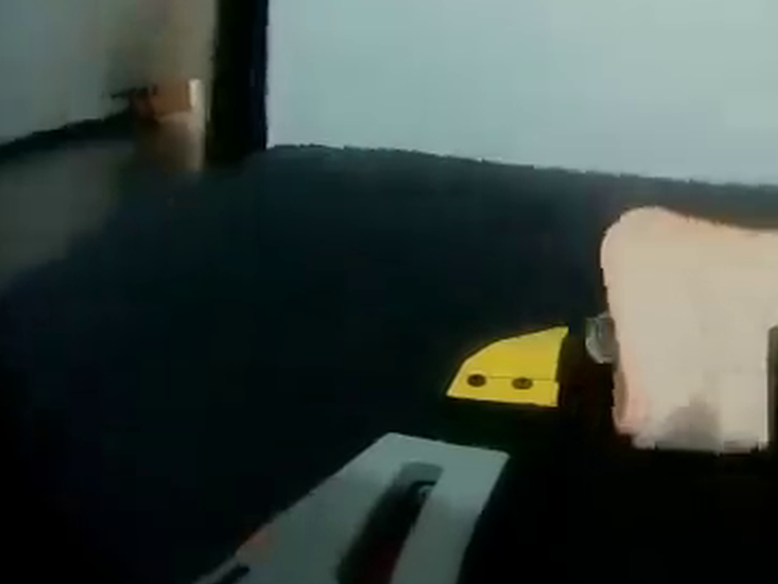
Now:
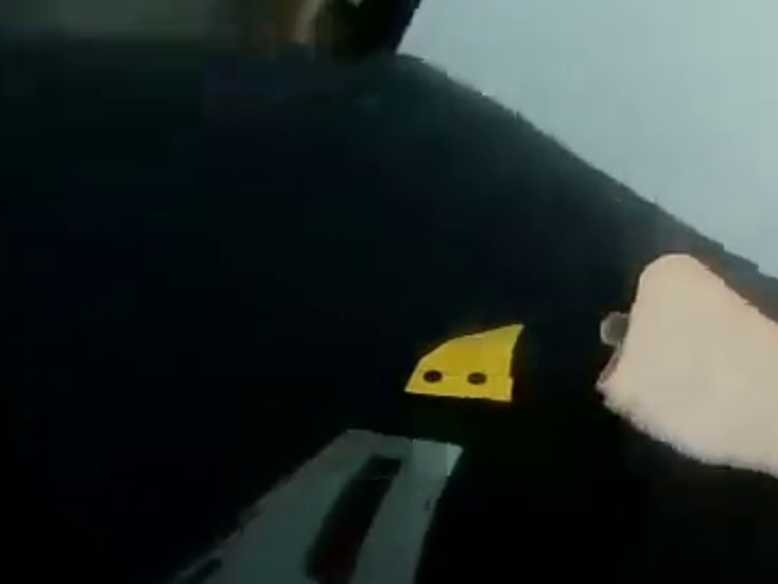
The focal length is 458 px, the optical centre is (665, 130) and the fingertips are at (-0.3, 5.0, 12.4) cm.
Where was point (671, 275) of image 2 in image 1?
[635, 241]
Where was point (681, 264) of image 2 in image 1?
[648, 221]
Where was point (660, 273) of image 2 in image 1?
[621, 242]
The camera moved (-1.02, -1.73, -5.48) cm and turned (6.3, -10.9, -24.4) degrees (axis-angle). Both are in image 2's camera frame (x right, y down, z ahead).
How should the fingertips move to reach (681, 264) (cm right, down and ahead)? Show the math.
In image 1: (648, 221)
Lens distortion: too large to triangulate
Depth ≈ 32.1 cm
Right of the camera ≈ 1.2 cm
Down from the camera ≈ 9.7 cm
From the fingertips = (right, down, depth) − fingertips = (1.2, 9.7, 32.1) − (-0.3, 5.0, 12.4) = (1.5, 4.7, 19.7) cm
Between the fingers? no
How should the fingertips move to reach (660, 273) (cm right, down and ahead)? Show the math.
In image 1: (621, 242)
Lens distortion: too large to triangulate
Depth ≈ 30.4 cm
Right of the camera ≈ -0.4 cm
Down from the camera ≈ 9.8 cm
From the fingertips = (right, down, depth) − fingertips = (-0.4, 9.8, 30.4) − (-0.3, 5.0, 12.4) = (-0.1, 4.8, 18.0) cm
Between the fingers? no
